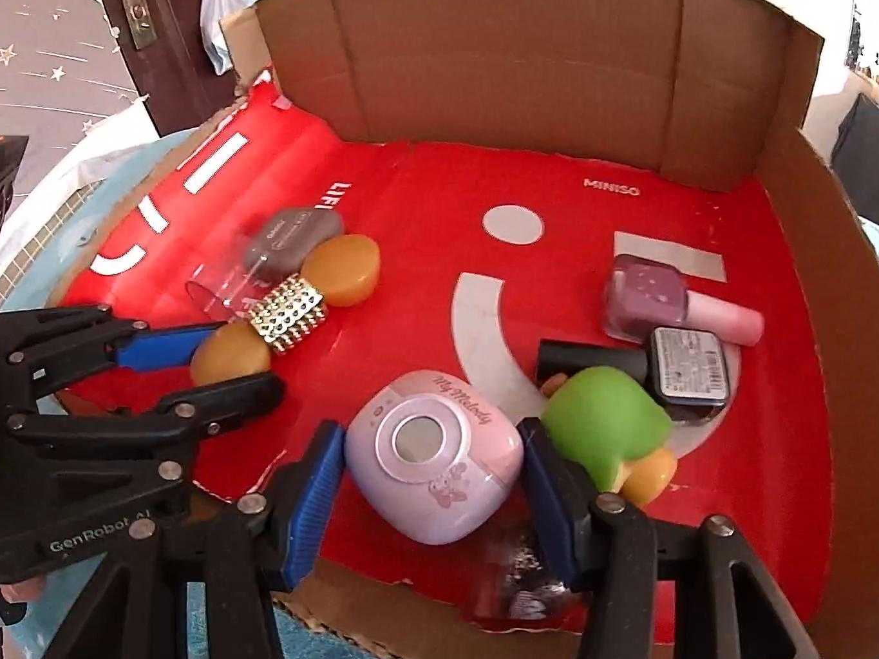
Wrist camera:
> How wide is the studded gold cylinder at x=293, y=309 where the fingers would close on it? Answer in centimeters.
Close to 3.0cm.
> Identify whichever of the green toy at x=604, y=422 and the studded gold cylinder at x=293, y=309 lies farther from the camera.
Probably the studded gold cylinder.
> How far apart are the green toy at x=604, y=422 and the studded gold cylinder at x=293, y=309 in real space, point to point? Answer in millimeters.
125mm
